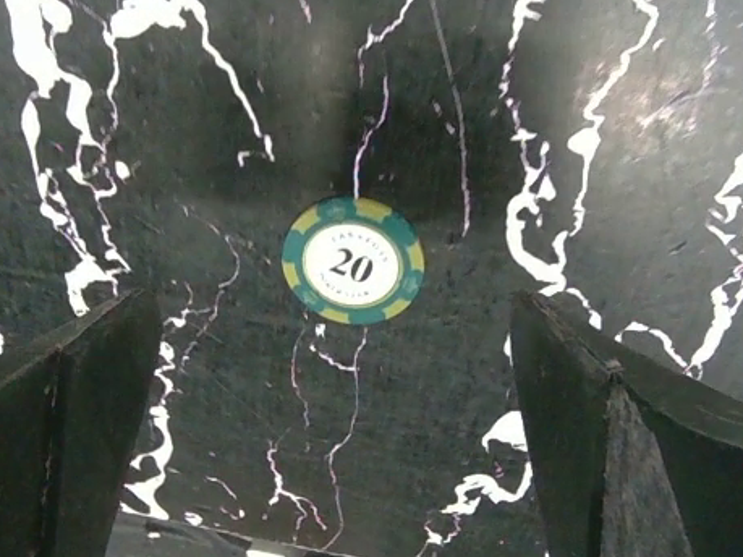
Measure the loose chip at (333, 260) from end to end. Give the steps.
Physical span: about 4.0 cm
Endpoints: (282, 260), (424, 260)
Span in the image = 424 - 282 = 142 px
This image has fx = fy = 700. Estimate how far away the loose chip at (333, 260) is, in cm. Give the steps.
Distance = focal length * physical span / span in the image = 700 * 4.0 / 142 = 19.7 cm
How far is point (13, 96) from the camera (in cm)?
18.7
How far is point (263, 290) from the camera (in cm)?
20.7
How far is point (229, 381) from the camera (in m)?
0.23
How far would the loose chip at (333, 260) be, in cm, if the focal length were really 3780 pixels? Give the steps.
Distance = focal length * physical span / span in the image = 3780 * 4.0 / 142 = 106.5 cm
